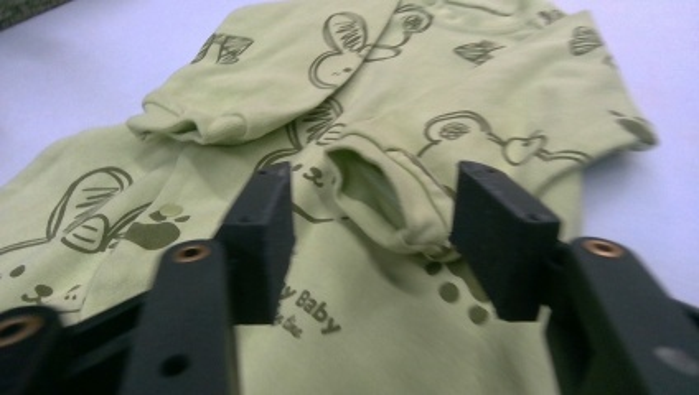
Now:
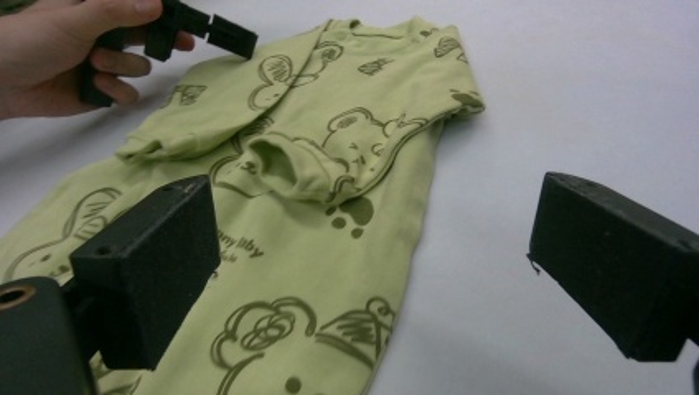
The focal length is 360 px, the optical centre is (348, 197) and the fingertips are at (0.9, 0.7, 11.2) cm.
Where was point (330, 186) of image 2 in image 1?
[446, 238]
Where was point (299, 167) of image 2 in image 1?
[408, 204]
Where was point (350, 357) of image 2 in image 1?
out of view
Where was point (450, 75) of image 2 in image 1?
[601, 87]
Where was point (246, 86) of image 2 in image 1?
[307, 50]
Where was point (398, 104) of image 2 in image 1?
[522, 115]
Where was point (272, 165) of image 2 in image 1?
[351, 181]
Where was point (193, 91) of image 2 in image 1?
[236, 44]
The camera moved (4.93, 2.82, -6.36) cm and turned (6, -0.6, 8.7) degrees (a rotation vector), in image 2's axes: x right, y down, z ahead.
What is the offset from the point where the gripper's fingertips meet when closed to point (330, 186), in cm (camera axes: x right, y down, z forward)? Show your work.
In image 1: (446, 238)
Lens distortion: small
Corrected for the turn = (446, 238) rotated by (-6, 0.6, -8.7) degrees = (460, 261)
Parallax in x = 460 - 330 = 130 px
Pixels from centre = 460 - 348 = 112 px
Depth = (focal length · move right - pixels from centre · move ahead) / parallax = (360 · 4.93 - 112 · (-6.36)) / 130 = (1774.8 - (-712.32)) / 130 = 2487.12 / 130 = 19.1 cm
Right of the camera = (x - centre x) · depth / focal length = (330 - 348) · 19.1 / 360 = -1.0 cm
Down from the camera = (y - centre y) · depth / focal length = (186 - 197) · 19.1 / 360 = -0.6 cm
From the fingertips = (right, down, depth) - fingertips = (-1.0, -0.6, 19.1) - (0.9, 0.7, 11.2) = (-1.9, -1.3, 7.9) cm
Between the fingers? no
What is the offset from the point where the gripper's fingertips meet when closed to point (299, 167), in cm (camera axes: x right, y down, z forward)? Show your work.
In image 1: (408, 204)
Lens distortion: small
Corrected for the turn = (408, 204) rotated by (-6, 0.6, -8.7) degrees = (416, 232)
Parallax in x = 416 - 299 = 117 px
Pixels from centre = 416 - 348 = 68 px
Depth = (focal length · move right - pixels from centre · move ahead) / parallax = (360 · 4.93 - 68 · (-6.36)) / 117 = (1774.8 - (-432.48)) / 117 = 2207.28 / 117 = 18.9 cm
Right of the camera = (x - centre x) · depth / focal length = (299 - 348) · 18.9 / 360 = -2.6 cm
Down from the camera = (y - centre y) · depth / focal length = (167 - 197) · 18.9 / 360 = -1.6 cm
From the fingertips = (right, down, depth) - fingertips = (-2.6, -1.6, 18.9) - (0.9, 0.7, 11.2) = (-3.5, -2.3, 7.7) cm
Between the fingers? no
